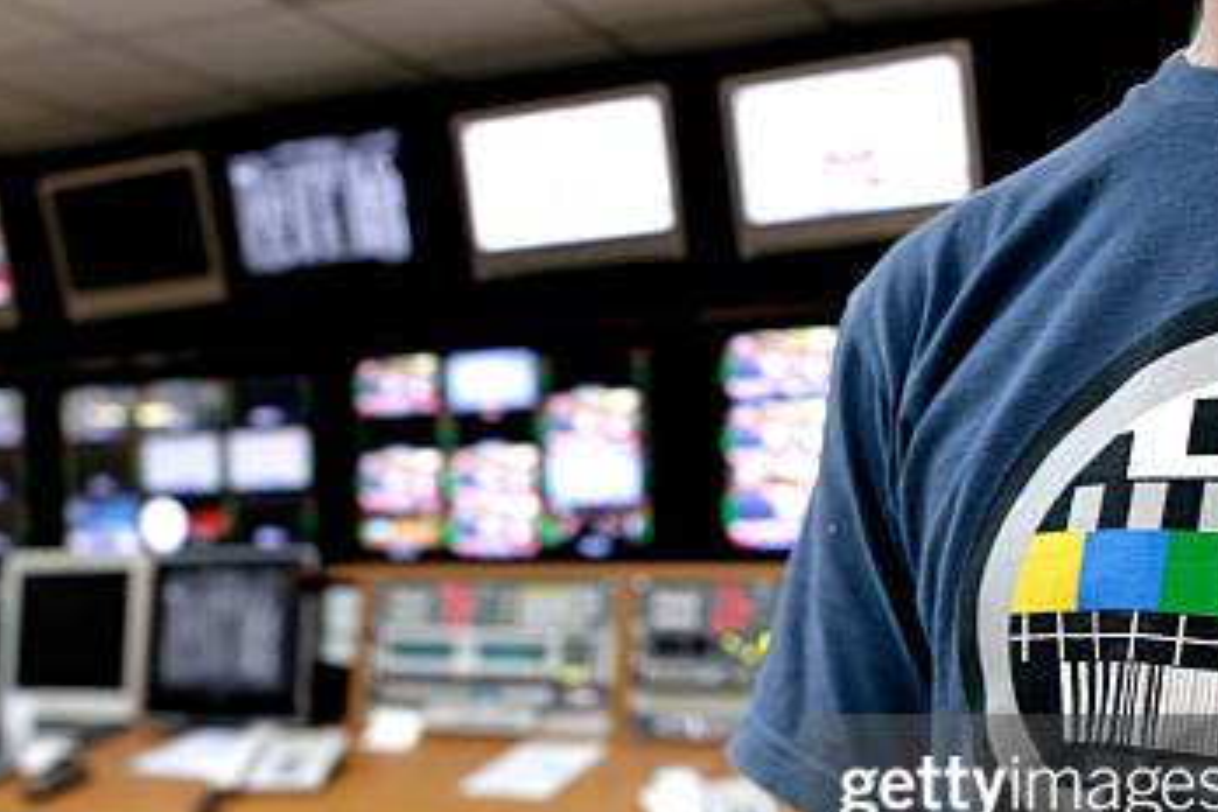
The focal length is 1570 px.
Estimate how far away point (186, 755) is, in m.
3.074
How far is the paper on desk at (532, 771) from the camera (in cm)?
278.7
